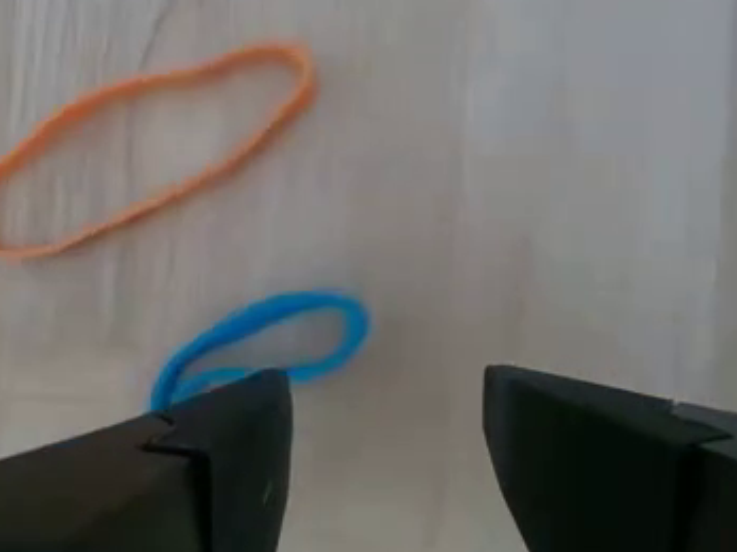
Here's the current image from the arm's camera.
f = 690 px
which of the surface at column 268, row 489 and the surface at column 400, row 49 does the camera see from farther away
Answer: The surface at column 400, row 49.
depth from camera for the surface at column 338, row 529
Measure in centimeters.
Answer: Approx. 13.3cm.
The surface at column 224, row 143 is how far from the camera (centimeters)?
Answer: Approx. 13.5cm.
